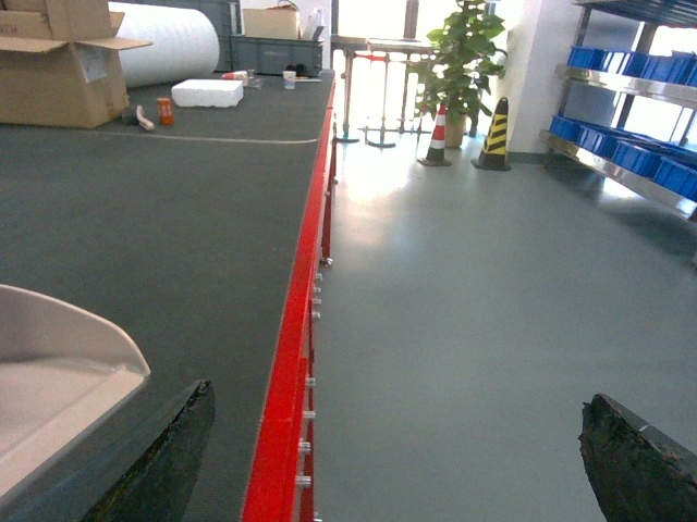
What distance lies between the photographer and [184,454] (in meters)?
0.085

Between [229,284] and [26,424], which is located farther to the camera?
[229,284]

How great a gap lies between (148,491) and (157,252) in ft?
2.361

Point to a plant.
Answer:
(463, 56)

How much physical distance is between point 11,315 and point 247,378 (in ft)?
0.818

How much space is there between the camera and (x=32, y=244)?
72.3 cm

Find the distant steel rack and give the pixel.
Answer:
(626, 88)

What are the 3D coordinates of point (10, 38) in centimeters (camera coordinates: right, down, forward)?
(-97.4, -65.2, 121.7)

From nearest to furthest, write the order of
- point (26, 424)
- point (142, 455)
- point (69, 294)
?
1. point (142, 455)
2. point (26, 424)
3. point (69, 294)

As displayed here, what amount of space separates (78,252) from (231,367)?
0.401 meters

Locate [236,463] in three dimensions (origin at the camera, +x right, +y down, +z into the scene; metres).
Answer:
(-0.108, 0.175, 0.390)

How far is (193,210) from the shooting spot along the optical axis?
2.903 feet

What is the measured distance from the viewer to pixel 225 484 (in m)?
0.371

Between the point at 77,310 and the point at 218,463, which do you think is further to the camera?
the point at 218,463

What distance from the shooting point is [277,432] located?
1.366 feet

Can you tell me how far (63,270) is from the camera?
65.9cm

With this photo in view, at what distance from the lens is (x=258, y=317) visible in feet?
1.928

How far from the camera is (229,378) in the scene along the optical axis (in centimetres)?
48.2
